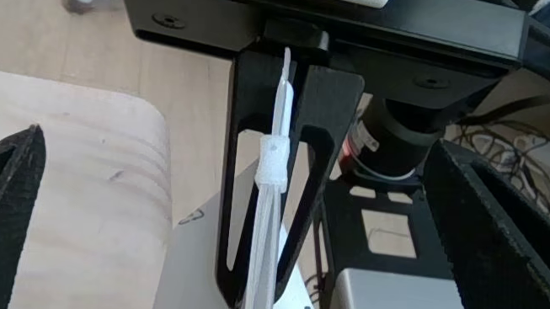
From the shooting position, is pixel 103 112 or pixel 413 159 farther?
pixel 413 159

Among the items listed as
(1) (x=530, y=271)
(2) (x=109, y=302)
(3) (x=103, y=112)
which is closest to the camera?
(1) (x=530, y=271)

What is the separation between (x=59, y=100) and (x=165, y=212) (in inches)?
3.89

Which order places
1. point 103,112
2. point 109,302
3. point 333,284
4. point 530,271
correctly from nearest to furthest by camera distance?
point 530,271, point 109,302, point 103,112, point 333,284

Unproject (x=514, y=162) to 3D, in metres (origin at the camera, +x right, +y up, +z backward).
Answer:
(0.653, -0.022, -1.632)

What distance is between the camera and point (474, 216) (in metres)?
0.113

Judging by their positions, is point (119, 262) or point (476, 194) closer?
point (476, 194)

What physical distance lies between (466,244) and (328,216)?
457 millimetres

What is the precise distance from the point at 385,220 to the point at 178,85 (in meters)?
0.887

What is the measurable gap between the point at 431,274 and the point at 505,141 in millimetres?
1216

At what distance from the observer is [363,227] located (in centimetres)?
57.9

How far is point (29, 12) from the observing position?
4.283 ft

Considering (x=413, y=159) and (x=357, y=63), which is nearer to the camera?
(x=357, y=63)

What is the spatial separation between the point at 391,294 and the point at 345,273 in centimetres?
4.7

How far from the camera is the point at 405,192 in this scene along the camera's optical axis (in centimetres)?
62.3

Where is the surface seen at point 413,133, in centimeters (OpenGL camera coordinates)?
(13.3, 2.1, -56.8)

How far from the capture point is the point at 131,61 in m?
1.350

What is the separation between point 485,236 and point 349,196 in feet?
1.605

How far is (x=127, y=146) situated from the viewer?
1.092 ft

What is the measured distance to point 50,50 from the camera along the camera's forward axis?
1265mm

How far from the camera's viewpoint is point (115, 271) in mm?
282

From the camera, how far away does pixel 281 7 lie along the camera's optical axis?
0.165 metres

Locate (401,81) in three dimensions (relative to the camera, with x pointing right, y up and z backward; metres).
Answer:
(0.042, 0.025, -0.193)
